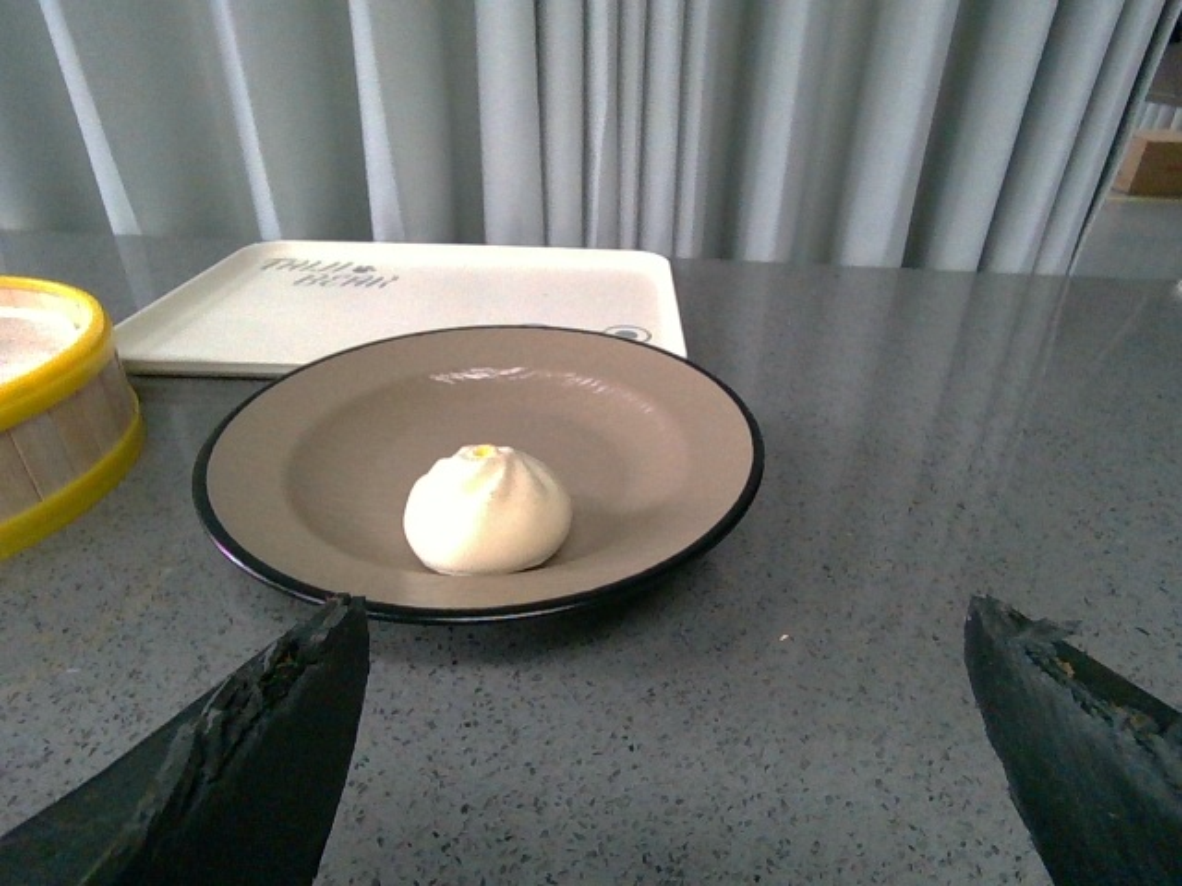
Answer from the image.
<question>What would you say the width of the bun at 488,512 is? Roughly is fine.</question>
<answer>57 mm or so.</answer>
<question>What is the depth value of the plate at 628,416? Roughly is fine.</question>
<answer>Maybe 356 mm.</answer>
<question>How far into the scene is the tray at 462,296, counting from the camera? Roughly is fine.</question>
<answer>It's about 608 mm away.</answer>
